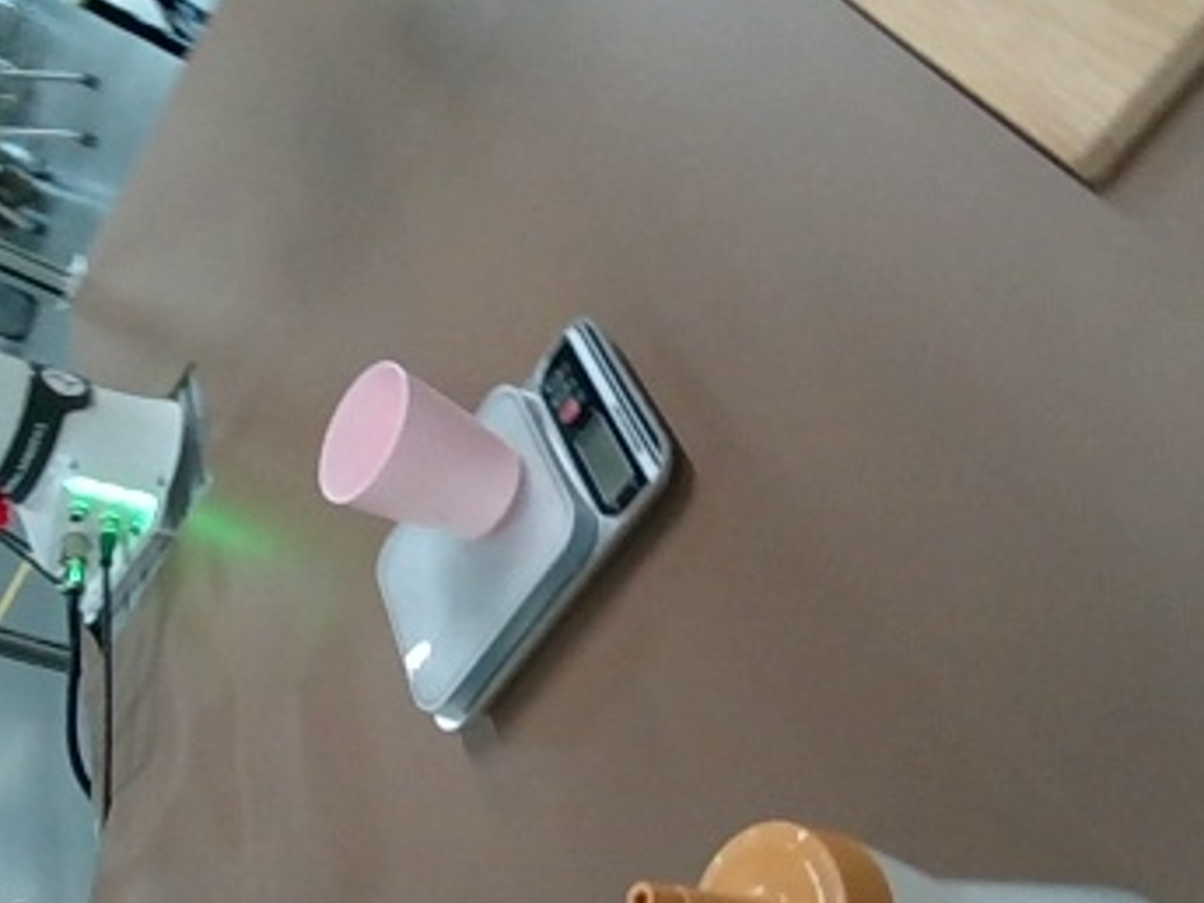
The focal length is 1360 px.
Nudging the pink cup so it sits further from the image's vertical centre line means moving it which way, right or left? left
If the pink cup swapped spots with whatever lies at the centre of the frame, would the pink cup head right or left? right
